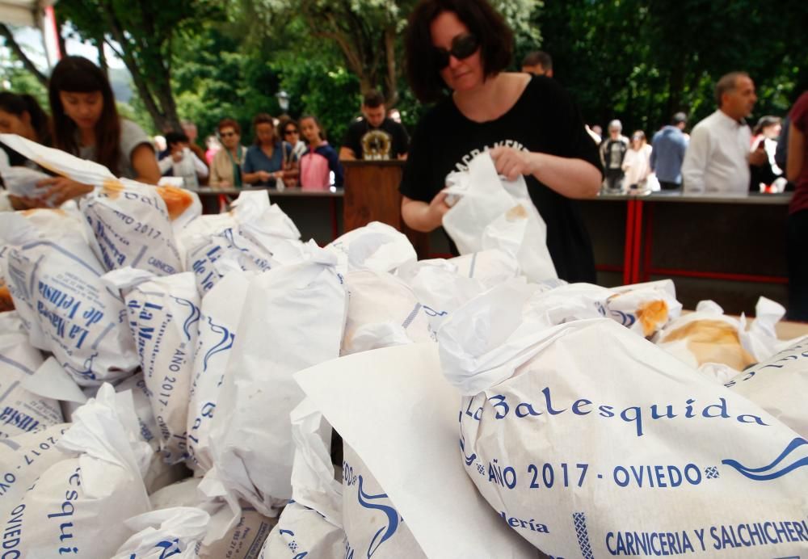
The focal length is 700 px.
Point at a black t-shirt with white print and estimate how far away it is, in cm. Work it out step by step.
Location: (517, 131)
Edge pixels: (427, 113), (591, 247)
Apparent size = sqrt((591 - 427)**2 + (247 - 113)**2) = 212 px
Physical size ~ 66.8 cm
Distance = focal length * physical size / apparent size = 700 * 66.8 / 212 = 220.6 cm
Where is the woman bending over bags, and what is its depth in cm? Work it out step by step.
Location: (94, 128)
Edge pixels: (59, 61), (127, 178)
Apparent size = sqrt((127 - 59)**2 + (178 - 61)**2) = 135 px
Physical size ~ 44.3 cm
Distance = focal length * physical size / apparent size = 700 * 44.3 / 135 = 229.7 cm
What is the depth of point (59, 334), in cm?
159.7
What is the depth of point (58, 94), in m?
2.286
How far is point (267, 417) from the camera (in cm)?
133.7
